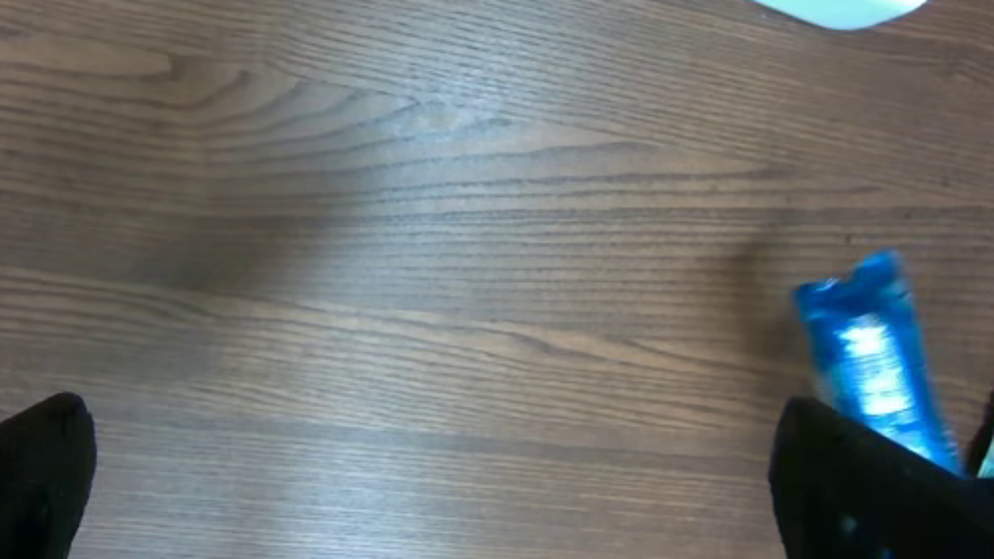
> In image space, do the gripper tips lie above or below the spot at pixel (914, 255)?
below
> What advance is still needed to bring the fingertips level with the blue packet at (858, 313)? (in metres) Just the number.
0.203
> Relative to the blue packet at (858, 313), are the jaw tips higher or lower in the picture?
lower
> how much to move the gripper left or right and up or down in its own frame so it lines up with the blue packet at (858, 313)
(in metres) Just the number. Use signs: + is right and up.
0.226, -0.124
